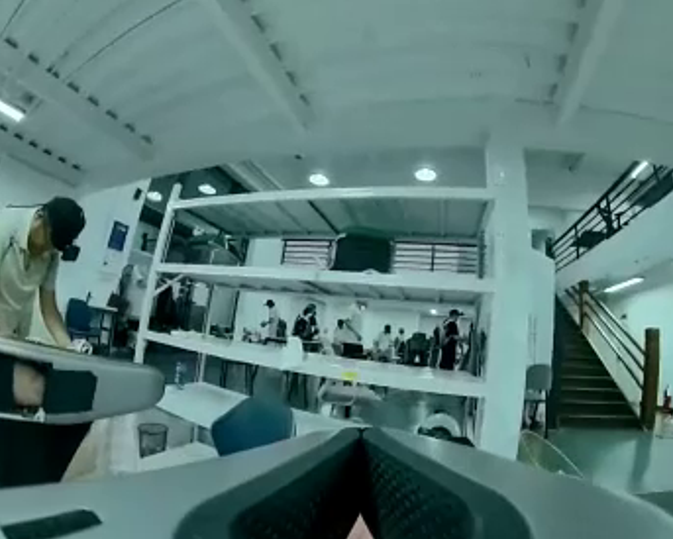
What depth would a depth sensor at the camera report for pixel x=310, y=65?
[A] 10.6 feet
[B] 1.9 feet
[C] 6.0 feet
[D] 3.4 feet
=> C
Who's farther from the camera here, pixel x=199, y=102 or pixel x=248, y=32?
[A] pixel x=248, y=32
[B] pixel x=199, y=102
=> B
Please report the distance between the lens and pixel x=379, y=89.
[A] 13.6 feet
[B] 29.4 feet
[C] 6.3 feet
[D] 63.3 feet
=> C
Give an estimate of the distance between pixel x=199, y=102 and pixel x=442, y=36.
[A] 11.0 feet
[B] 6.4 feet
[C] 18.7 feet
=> B
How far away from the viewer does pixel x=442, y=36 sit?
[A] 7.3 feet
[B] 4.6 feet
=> B
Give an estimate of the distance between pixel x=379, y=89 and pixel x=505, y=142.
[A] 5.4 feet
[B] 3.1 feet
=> B
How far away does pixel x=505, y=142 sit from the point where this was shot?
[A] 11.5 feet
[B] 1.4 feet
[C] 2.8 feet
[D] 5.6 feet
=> D
